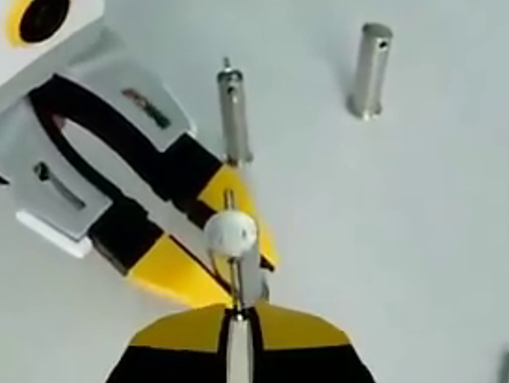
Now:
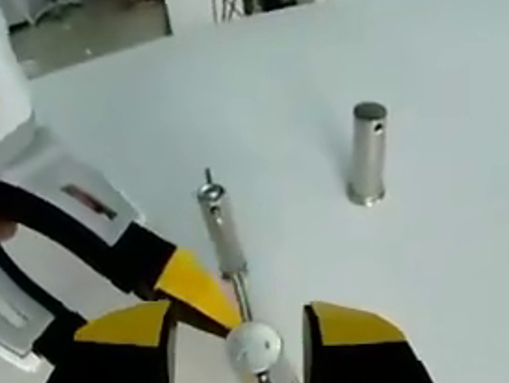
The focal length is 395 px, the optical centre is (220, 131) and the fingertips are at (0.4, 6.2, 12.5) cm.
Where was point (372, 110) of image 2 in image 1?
[379, 30]
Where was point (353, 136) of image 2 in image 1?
[358, 52]
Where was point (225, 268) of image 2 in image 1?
[231, 152]
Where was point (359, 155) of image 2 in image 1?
[362, 69]
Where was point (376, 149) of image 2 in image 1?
[378, 66]
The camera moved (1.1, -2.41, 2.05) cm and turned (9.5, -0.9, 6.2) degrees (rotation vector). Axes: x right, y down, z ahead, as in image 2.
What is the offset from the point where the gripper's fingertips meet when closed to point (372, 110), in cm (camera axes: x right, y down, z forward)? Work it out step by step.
In image 1: (379, 30)
Lens distortion: too large to triangulate
Depth by eye: about 20.8 cm
Right of the camera: about 8.4 cm
Down from the camera: about -1.1 cm
From the fingertips = (right, down, depth) - fingertips = (8.4, -1.1, 20.8) - (0.4, 6.2, 12.5) = (8.0, -7.3, 8.3) cm
If I closed now, would that point be between the fingertips? no
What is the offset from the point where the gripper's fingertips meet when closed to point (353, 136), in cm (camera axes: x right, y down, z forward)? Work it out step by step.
In image 1: (358, 52)
Lens distortion: too large to triangulate
Depth by eye: about 21.9 cm
Right of the camera: about 7.7 cm
Down from the camera: about 0.3 cm
From the fingertips = (right, down, depth) - fingertips = (7.7, 0.3, 21.9) - (0.4, 6.2, 12.5) = (7.3, -5.9, 9.4) cm
If I closed now, would that point be between the fingertips? no
